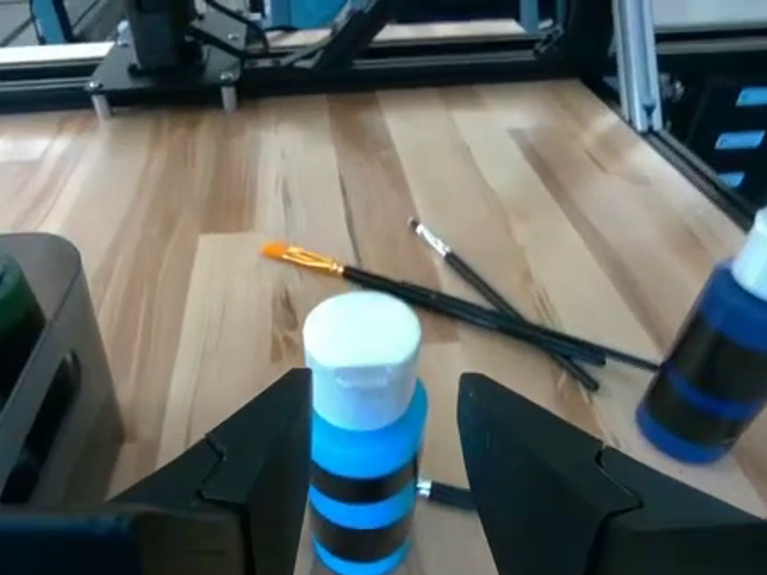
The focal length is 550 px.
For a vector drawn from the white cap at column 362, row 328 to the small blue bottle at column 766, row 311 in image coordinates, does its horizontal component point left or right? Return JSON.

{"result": "right"}

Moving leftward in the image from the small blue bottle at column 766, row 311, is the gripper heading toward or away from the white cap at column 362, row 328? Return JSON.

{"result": "toward"}

